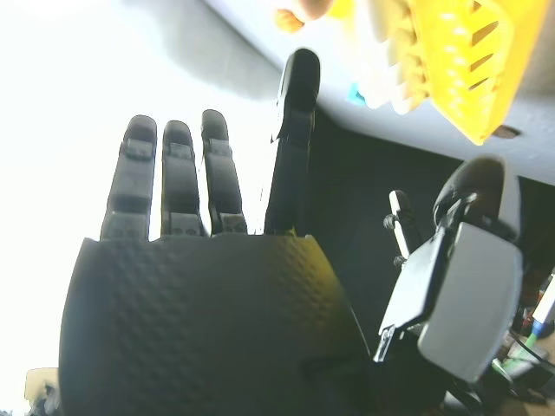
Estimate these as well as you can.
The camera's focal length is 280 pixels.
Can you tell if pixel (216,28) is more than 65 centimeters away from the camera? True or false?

false

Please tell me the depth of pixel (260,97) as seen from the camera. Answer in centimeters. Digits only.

59.4

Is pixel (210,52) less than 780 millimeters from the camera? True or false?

true

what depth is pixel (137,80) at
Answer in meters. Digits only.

0.433

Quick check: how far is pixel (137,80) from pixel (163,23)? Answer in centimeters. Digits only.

10.0

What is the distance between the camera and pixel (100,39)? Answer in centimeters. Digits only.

38.4

